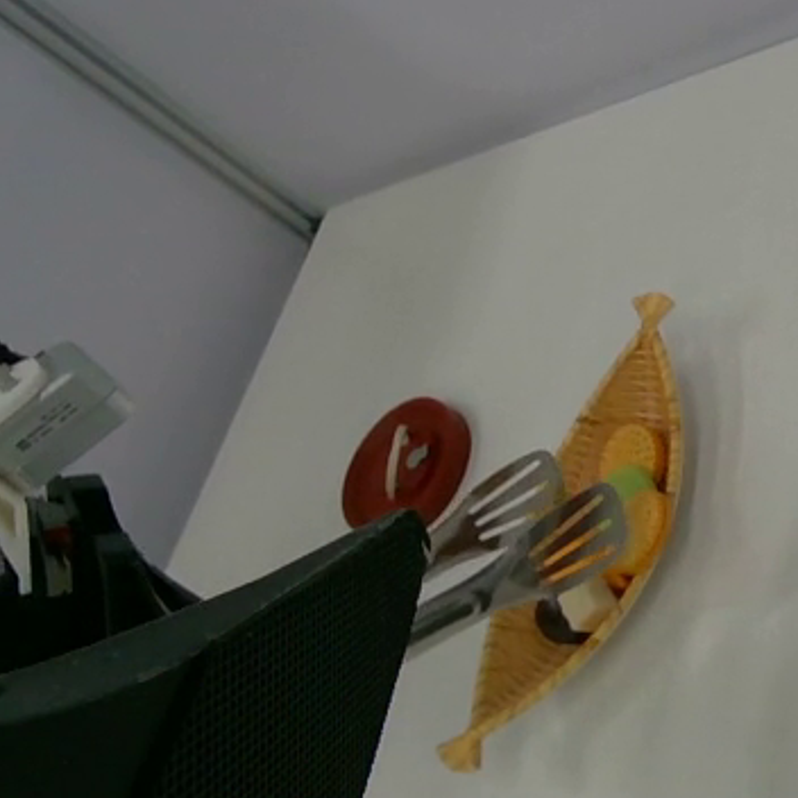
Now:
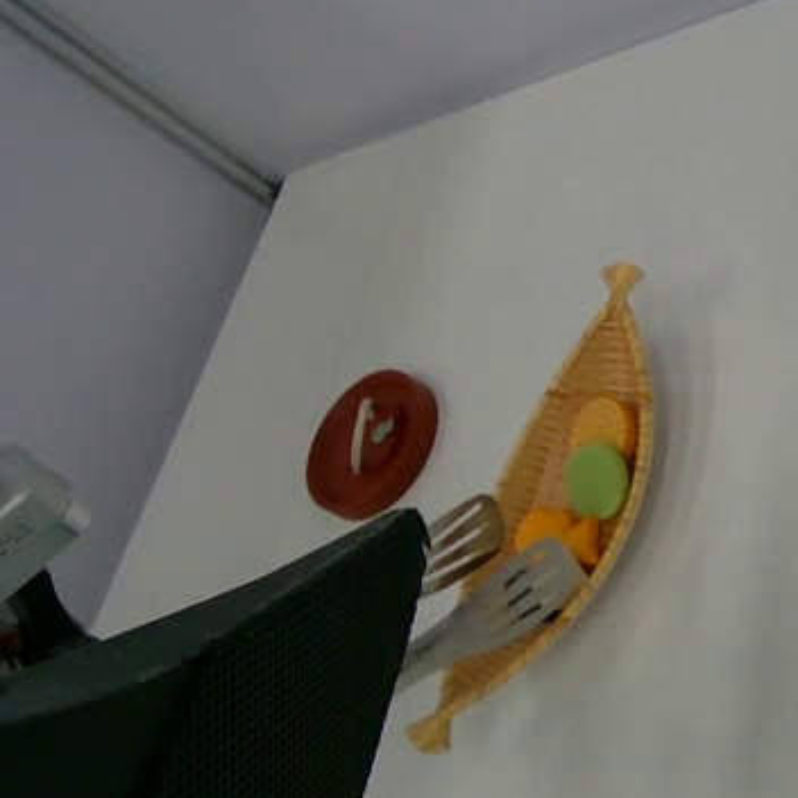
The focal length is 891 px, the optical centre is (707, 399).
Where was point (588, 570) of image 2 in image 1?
[618, 593]
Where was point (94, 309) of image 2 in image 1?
[140, 339]
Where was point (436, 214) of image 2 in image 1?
[471, 247]
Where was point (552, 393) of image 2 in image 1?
[583, 419]
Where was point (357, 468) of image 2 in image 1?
[391, 493]
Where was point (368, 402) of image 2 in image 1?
[403, 428]
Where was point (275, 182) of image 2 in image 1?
[315, 217]
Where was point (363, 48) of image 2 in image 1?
[403, 88]
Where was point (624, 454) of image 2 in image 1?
[654, 479]
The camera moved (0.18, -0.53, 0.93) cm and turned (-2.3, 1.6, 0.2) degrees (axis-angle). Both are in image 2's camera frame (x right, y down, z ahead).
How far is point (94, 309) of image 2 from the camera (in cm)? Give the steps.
Match in image 1: (140, 339)
Lens distortion: too large to triangulate
Depth ≈ 85.1 cm
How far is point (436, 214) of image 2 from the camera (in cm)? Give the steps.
Match in image 1: (471, 247)
Lens distortion: small
Corrected for the turn = (471, 247) rotated by (2.3, -1.6, -0.2) degrees = (442, 209)
Parallax in x = 442 − 436 = 6 px, too small to triangulate
Depth ≈ 77.3 cm
